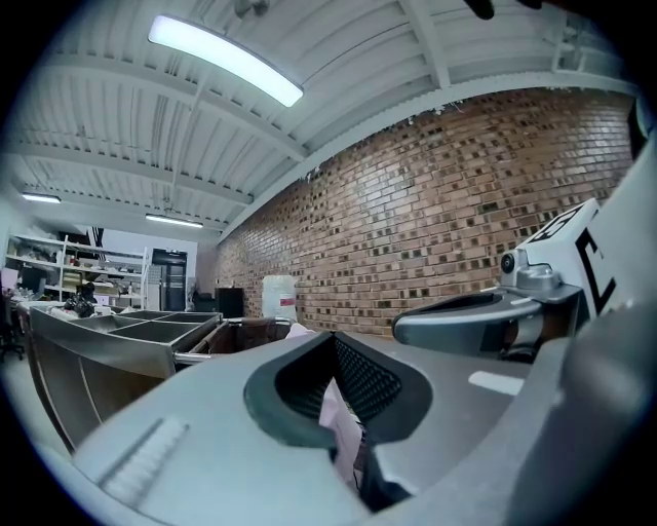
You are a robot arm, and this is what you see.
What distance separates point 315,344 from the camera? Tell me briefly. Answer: From the viewpoint of this photo, point 315,344 is 0.085m away.
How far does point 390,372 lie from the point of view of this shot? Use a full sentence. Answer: As far as I can tell, point 390,372 is 0.060m from the camera.
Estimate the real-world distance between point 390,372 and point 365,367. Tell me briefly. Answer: As the crow flies, point 390,372 to point 365,367 is 0.015m.
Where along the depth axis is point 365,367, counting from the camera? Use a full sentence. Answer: The distance from the camera to point 365,367 comes out to 0.071m.
